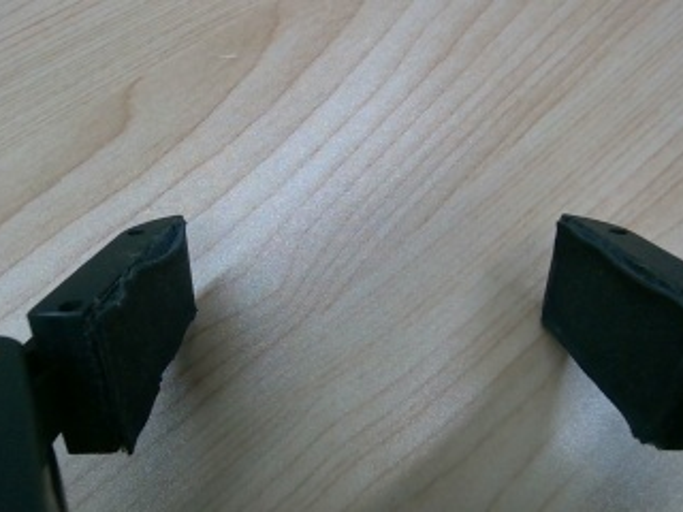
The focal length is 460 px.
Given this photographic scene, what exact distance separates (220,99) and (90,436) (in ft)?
0.30

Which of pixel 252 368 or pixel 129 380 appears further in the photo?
pixel 252 368

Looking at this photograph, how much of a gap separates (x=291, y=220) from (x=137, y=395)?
0.05m

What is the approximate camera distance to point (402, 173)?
0.12 metres

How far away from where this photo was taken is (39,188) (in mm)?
112

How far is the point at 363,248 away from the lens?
0.11 m

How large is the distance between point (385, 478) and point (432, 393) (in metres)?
0.02

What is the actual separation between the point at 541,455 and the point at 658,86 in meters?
0.11

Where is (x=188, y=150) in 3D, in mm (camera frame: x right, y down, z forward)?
(-39, -27, 118)

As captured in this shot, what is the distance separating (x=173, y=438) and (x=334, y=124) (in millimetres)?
83

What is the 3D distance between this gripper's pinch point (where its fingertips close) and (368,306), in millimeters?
12

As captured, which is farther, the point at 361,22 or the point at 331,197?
the point at 361,22

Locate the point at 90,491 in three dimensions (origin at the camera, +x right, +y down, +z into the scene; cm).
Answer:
(-4.7, 4.4, 8.6)

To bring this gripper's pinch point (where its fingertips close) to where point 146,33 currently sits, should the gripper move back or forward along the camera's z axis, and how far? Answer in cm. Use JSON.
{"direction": "forward", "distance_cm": 2.3}

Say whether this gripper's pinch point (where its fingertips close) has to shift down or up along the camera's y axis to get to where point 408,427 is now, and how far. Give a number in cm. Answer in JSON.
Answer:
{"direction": "down", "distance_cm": 2.7}

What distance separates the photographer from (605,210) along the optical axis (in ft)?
0.37

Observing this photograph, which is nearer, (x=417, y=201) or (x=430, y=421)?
(x=430, y=421)

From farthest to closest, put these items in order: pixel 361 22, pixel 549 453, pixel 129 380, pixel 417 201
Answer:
1. pixel 361 22
2. pixel 417 201
3. pixel 549 453
4. pixel 129 380

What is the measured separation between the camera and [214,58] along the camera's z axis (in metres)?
0.13

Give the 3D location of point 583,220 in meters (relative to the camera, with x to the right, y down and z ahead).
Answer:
(0.046, -0.007, 0.088)

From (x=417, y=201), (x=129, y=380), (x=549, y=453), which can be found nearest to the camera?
(x=129, y=380)

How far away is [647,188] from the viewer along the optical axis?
116 mm

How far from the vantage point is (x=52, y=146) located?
0.385 feet

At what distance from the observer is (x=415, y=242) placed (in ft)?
0.35

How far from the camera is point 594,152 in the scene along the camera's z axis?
12.0cm

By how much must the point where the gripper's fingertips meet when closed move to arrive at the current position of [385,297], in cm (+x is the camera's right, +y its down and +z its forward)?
(0.1, 0.3, -1.0)

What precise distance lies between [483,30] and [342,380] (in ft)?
0.36
